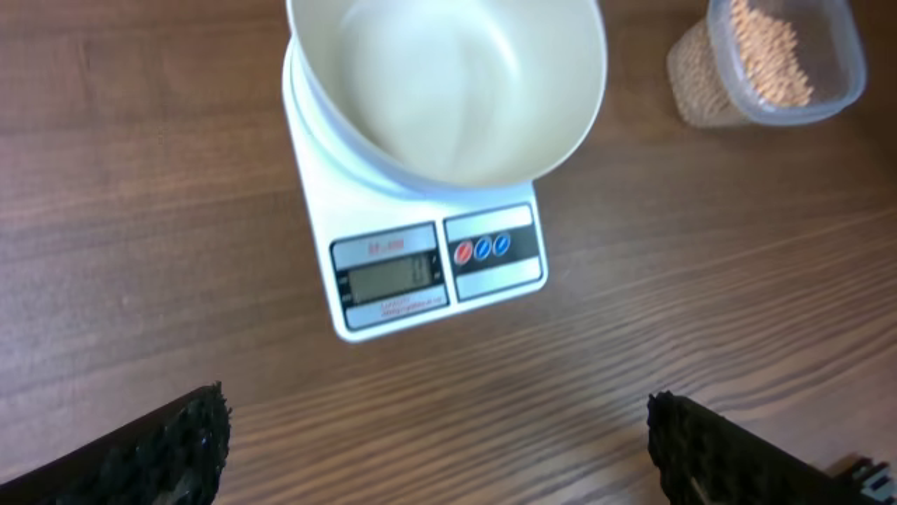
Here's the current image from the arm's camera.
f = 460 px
Estimate how much forward motion is left before the fingertips draw level with the display. No need to be exact. Tell me briefly. 0.17 meters or so.
Left or right: where is the display relative to the jaws? Tell me briefly. Left, I think.
Please estimate how far the scale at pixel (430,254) lies ahead of the gripper tips along its pointing axis. No need to be exact. Tell me briefly. 0.19 meters or so.
Looking at the image, does the scale sit to the right of the end effector? no
